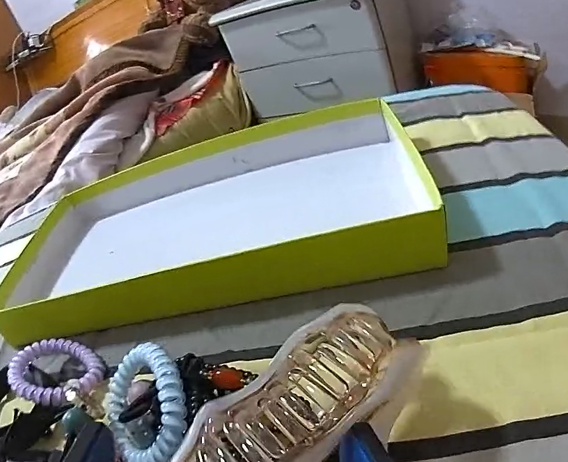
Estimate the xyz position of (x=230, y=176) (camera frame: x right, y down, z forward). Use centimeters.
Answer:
(-4.1, -4.3, 33.6)

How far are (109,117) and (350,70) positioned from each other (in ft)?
1.813

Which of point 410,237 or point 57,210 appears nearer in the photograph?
point 410,237

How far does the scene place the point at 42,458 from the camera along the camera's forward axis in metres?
0.164

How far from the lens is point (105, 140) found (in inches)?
31.90

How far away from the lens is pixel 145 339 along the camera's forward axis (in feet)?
0.702

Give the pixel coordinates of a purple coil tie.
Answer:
[55, 372]

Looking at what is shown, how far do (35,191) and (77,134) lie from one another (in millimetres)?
167

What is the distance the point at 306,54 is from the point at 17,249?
31.67 inches

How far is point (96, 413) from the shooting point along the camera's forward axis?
0.179m

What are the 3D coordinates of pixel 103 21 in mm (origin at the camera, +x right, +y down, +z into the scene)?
(-730, -959, 1602)

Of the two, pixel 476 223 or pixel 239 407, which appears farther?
pixel 476 223

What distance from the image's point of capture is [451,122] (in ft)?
1.043

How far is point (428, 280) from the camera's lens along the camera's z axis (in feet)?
0.635

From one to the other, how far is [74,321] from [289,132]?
0.202 meters

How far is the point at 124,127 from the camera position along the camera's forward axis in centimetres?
88.8

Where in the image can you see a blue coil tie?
(151, 415)

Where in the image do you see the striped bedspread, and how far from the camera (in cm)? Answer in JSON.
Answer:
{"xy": [539, 357], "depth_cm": 14.3}

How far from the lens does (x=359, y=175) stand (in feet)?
0.929

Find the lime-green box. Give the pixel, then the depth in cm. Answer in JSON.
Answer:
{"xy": [227, 266], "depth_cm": 20.1}
